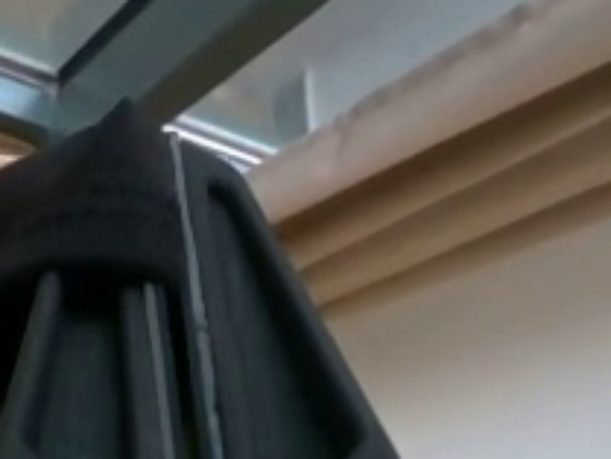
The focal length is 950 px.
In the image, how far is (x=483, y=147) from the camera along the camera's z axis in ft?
2.772

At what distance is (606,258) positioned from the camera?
89.9 centimetres

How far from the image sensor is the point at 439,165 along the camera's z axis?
88.3 centimetres

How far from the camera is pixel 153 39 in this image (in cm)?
97.6

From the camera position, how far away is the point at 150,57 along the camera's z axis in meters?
0.975
